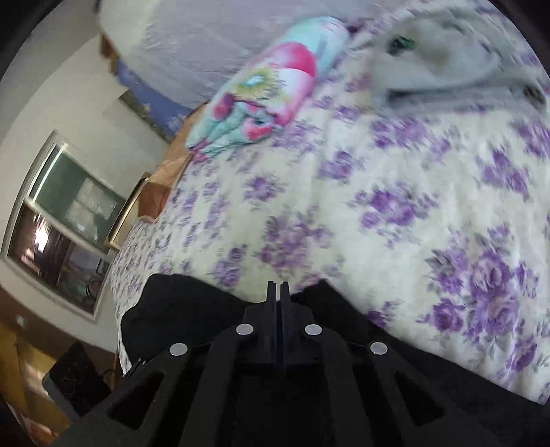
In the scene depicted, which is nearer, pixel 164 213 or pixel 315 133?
pixel 315 133

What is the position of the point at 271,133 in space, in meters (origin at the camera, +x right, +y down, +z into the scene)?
(-0.008, -0.167, 0.322)

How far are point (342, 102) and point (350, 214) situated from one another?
0.658 feet

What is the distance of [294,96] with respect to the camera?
288mm

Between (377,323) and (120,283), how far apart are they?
0.773 metres

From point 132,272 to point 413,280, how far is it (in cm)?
67.3

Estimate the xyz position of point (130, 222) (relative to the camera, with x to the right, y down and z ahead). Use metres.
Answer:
(-1.111, -0.094, 1.334)

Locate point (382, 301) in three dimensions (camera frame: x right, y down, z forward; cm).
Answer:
(6.7, 4.2, 11.7)

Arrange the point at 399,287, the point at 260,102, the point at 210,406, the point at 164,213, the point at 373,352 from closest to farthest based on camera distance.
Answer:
1. the point at 210,406
2. the point at 373,352
3. the point at 399,287
4. the point at 260,102
5. the point at 164,213

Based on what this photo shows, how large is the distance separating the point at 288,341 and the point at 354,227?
110 mm

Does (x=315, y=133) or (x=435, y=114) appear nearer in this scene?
(x=435, y=114)

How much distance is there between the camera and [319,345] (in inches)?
2.71

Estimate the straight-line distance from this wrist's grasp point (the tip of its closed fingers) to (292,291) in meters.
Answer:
0.038

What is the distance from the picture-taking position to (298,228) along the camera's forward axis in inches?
7.68

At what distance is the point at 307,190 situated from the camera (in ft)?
0.700

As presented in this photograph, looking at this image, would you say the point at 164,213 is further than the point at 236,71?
No

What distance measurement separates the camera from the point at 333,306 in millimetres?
123

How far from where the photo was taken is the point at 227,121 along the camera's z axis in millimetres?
366

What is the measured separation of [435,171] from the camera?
125 millimetres

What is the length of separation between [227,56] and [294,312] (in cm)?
88.2

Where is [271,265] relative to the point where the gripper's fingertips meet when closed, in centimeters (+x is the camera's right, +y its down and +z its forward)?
(-0.6, -0.8, 6.4)

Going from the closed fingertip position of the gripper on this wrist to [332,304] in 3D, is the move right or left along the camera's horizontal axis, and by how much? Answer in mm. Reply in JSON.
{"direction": "right", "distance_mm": 34}

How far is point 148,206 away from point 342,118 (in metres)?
0.695

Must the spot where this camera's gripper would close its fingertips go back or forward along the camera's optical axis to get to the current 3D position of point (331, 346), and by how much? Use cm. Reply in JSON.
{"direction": "back", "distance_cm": 6.2}

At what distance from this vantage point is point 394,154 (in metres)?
0.162

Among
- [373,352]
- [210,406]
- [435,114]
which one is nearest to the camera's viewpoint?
[210,406]

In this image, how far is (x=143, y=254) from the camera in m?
0.544
